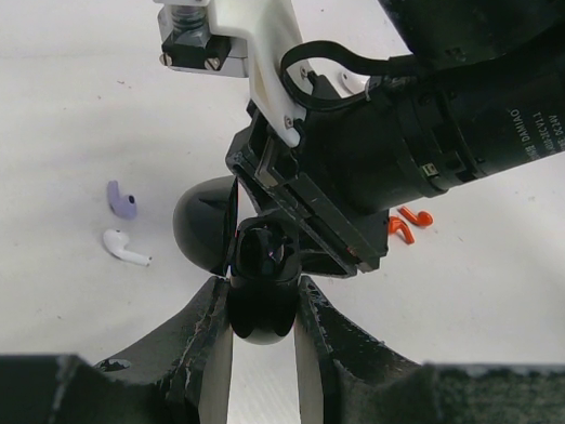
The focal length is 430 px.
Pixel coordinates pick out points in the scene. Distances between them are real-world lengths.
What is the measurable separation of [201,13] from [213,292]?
0.103 meters

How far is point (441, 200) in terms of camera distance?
0.440 m

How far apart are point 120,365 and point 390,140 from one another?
142 millimetres

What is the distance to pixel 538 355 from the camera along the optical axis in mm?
368

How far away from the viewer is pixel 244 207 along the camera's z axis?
321 millimetres

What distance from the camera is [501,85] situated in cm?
15.8

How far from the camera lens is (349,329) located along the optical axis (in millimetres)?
95

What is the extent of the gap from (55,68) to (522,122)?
0.319 metres

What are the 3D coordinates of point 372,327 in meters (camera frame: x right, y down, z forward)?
(0.066, 0.084, 0.308)

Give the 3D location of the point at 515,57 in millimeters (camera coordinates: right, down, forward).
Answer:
(82, -54, 155)

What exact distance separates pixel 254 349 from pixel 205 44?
17.7 cm

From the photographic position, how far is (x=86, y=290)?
235 millimetres

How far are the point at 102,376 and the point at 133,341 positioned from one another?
0.210m

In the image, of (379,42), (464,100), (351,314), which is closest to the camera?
(464,100)

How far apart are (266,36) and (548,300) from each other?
39.7 cm

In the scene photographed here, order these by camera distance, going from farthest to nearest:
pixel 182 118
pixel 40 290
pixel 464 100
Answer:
1. pixel 182 118
2. pixel 40 290
3. pixel 464 100

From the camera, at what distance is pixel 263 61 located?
0.166m

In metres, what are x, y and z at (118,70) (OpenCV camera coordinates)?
(-0.136, -0.117, 0.351)

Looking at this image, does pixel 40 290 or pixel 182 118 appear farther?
pixel 182 118

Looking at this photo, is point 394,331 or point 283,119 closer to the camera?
point 283,119

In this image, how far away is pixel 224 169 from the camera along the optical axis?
337 mm

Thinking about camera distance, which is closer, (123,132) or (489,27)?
(489,27)

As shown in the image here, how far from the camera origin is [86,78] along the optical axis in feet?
1.085
